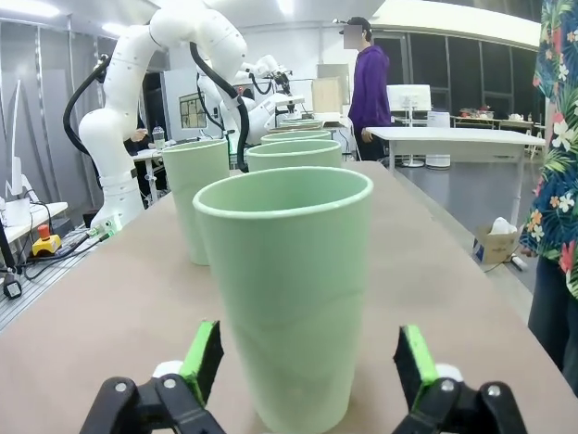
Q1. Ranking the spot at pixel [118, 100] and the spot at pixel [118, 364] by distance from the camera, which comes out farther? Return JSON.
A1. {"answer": "spot at pixel [118, 100]"}

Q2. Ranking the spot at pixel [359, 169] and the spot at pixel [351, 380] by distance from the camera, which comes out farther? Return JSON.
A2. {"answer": "spot at pixel [359, 169]"}

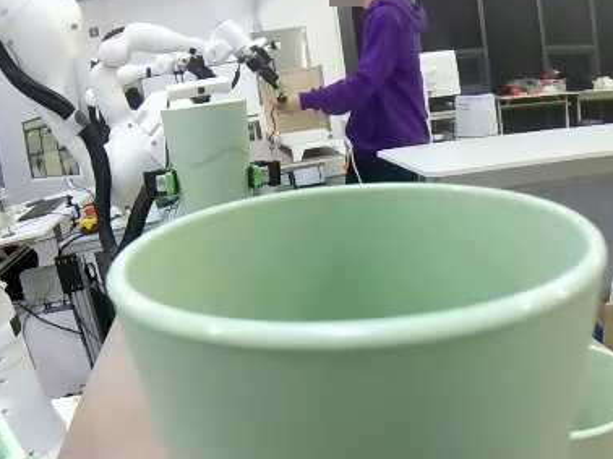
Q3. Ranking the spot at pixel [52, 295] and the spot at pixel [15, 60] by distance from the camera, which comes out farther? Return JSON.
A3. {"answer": "spot at pixel [52, 295]"}

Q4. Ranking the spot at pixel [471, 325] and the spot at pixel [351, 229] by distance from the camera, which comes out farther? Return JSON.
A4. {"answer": "spot at pixel [351, 229]"}

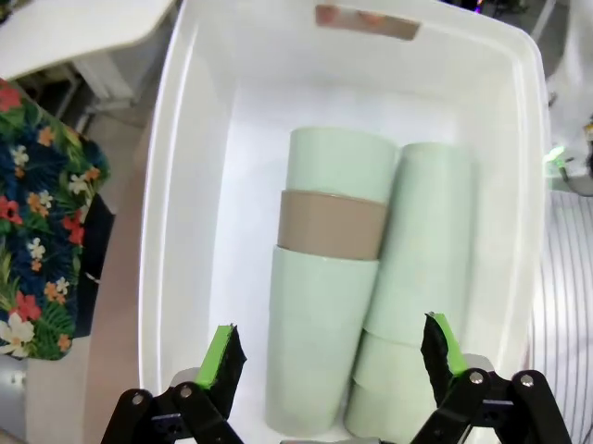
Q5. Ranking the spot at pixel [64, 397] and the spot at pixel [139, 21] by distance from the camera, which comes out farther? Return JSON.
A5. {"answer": "spot at pixel [64, 397]"}

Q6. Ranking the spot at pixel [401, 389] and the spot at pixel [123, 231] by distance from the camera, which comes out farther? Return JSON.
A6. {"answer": "spot at pixel [123, 231]"}

